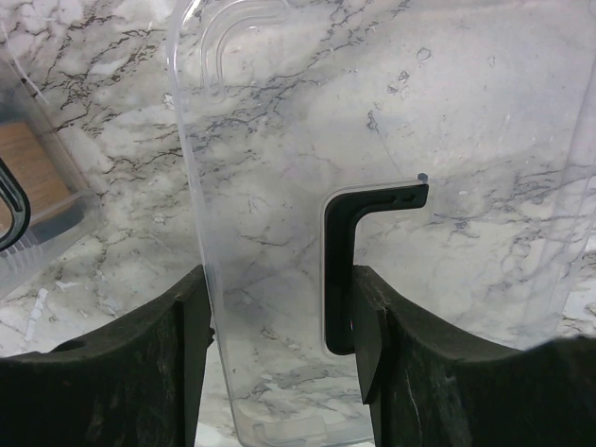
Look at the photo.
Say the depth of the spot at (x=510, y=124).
16.8 centimetres.
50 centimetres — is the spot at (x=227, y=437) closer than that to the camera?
Yes.
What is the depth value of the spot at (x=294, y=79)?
17.4 centimetres.
